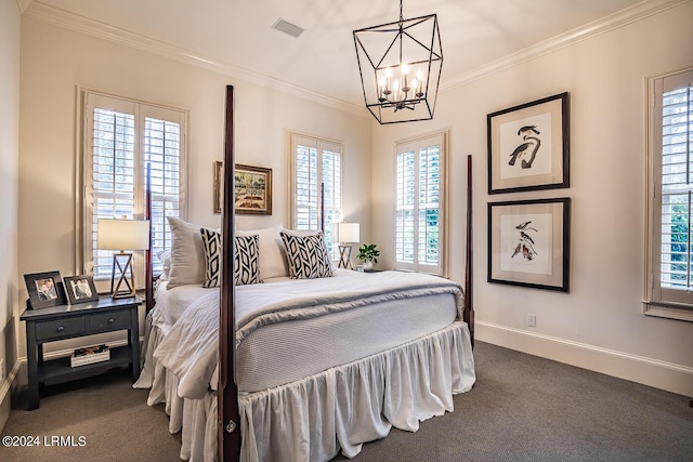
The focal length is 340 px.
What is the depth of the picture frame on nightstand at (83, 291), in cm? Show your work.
Endpoints: (65, 291), (95, 286)
Real span ~ 23.6 cm
Span in pixels = sqrt((95 - 65)**2 + (291 - 286)**2) = 30 px
Distance = focal length * real span / span in pixels = 340 * 23.6 / 30 = 267.5 cm
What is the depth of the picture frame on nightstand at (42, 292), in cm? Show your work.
Endpoints: (27, 292), (64, 287)
Real span ~ 27.6 cm
Span in pixels = sqrt((64 - 27)**2 + (292 - 287)**2) = 37 px
Distance = focal length * real span / span in pixels = 340 * 27.6 / 37 = 253.6 cm
